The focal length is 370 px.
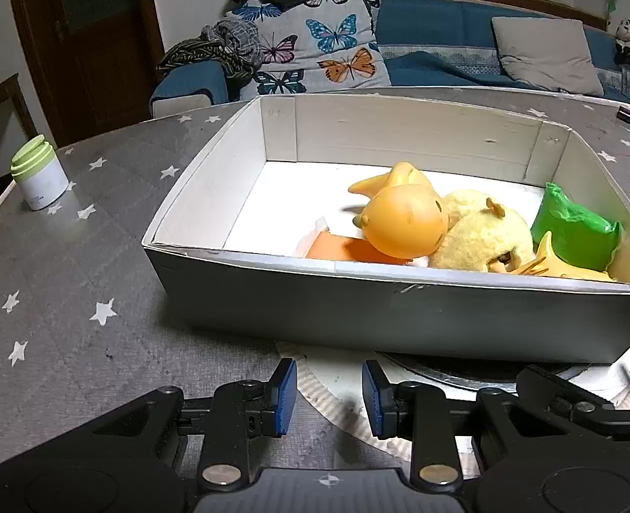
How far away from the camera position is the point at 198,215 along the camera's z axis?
0.22 metres

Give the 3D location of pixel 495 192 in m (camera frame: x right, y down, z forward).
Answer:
(0.155, -0.057, 0.291)

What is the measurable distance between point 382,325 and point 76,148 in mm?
550

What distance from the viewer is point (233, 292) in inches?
6.94

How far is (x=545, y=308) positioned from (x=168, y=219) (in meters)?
0.20

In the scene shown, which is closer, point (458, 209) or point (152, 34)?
point (458, 209)

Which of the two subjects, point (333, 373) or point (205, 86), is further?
point (205, 86)

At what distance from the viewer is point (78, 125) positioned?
6.264ft

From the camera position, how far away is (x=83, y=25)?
1.52 meters

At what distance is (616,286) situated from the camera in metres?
0.13

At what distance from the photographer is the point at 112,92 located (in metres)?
1.83

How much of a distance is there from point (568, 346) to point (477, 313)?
68mm

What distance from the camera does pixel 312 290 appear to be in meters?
0.16

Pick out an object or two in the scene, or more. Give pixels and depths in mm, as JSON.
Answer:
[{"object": "orange round-headed toy", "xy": [403, 224], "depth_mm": 182}, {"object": "green lid", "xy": [32, 151], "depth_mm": 324}, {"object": "yellow plush", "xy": [483, 237], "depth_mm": 183}, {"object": "green packet", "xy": [573, 231], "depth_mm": 202}, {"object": "grey cardboard box", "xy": [403, 311], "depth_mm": 163}]

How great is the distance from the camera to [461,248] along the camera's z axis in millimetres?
189

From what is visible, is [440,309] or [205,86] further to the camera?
[205,86]

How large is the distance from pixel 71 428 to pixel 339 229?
0.23m

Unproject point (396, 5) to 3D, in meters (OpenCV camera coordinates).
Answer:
(0.368, -1.200, 1.445)
